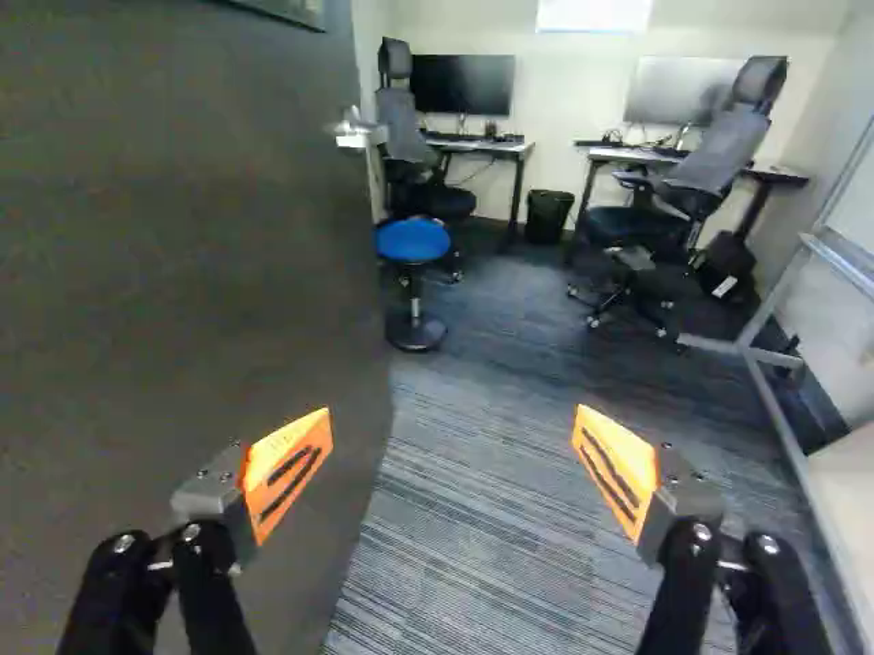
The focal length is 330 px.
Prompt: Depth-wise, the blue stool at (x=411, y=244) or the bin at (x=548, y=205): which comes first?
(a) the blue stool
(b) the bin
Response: (a)

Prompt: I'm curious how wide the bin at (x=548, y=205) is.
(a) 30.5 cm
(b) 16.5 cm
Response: (a)

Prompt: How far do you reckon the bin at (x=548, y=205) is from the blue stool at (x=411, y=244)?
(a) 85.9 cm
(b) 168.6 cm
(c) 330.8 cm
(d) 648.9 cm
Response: (b)

